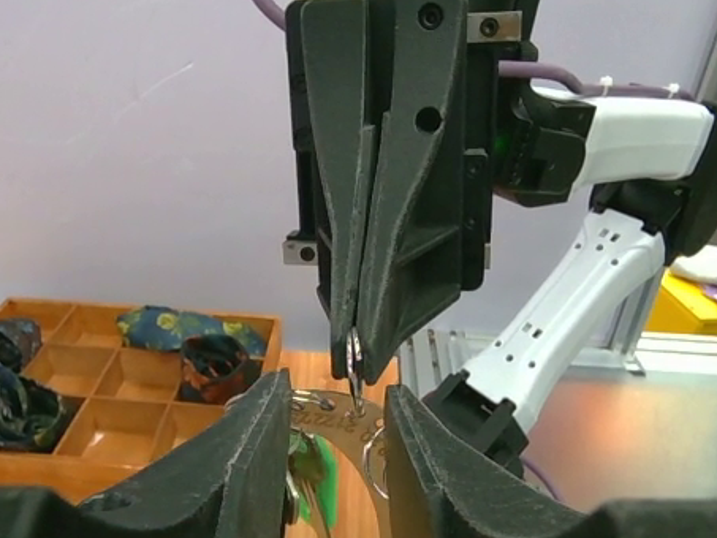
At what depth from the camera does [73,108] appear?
27.61 inches

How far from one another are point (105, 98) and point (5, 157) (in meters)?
0.151

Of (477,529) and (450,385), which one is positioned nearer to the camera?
(477,529)

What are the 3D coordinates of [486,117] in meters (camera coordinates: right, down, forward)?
(0.045, -0.053, 0.226)

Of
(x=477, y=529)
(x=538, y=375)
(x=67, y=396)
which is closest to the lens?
(x=477, y=529)

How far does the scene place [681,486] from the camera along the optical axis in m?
0.624

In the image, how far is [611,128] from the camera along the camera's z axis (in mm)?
395

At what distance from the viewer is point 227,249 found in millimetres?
783

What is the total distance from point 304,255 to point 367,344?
8.9cm

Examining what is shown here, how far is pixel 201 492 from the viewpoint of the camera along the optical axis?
7.6 cm

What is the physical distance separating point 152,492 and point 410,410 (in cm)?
5.5

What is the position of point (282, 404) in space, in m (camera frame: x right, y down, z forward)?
(-0.016, 0.028, 0.127)

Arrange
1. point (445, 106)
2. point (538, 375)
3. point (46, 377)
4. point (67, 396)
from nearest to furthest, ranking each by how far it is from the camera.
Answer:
point (445, 106), point (538, 375), point (67, 396), point (46, 377)

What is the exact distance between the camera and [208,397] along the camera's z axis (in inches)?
23.90

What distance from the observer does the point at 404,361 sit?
0.780m

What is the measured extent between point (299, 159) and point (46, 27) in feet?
1.898

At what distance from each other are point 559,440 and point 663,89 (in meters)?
0.374

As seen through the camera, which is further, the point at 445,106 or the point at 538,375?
the point at 538,375

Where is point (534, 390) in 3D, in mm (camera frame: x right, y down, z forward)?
(137, 95, 482)

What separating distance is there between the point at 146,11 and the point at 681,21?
55.5 centimetres

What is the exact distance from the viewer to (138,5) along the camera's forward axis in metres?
0.654

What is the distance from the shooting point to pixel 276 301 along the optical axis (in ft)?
2.681

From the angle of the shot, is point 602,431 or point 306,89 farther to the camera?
point 602,431
